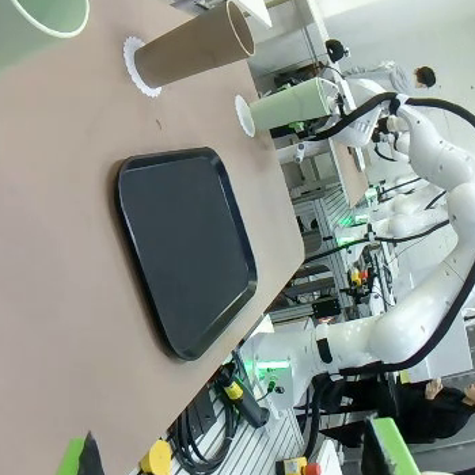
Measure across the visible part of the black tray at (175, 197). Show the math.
Physical span ≈ 26.2 cm
Edges: (160, 154), (218, 334)
Span in the image = √((218 − 160)² + (334 − 154)²) = 189 px
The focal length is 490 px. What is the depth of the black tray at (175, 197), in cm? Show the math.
Distance from the camera = focal length × physical span ÷ span in the image = 490 × 26.2 ÷ 189 = 67.9 cm
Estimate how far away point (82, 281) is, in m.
0.467
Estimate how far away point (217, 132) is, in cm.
88.7
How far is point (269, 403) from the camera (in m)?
1.110
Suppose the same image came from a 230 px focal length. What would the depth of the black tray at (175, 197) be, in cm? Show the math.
Distance from the camera = focal length × physical span ÷ span in the image = 230 × 26.2 ÷ 189 = 31.9 cm
